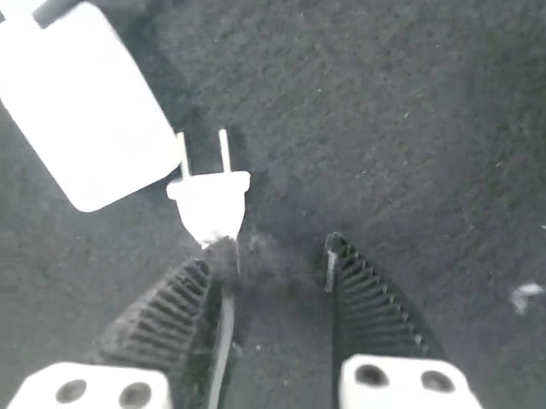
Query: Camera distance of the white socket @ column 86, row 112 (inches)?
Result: About 4.2 inches from the camera.
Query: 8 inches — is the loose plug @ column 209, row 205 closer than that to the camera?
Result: yes
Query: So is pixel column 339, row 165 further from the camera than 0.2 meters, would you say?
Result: no
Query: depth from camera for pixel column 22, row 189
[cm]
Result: Roughly 12.7 centimeters from the viewpoint.
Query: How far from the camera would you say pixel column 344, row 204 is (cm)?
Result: It's roughly 13.1 centimeters from the lens.
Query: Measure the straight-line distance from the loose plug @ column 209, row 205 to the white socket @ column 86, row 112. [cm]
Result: Just about 4.3 centimeters.
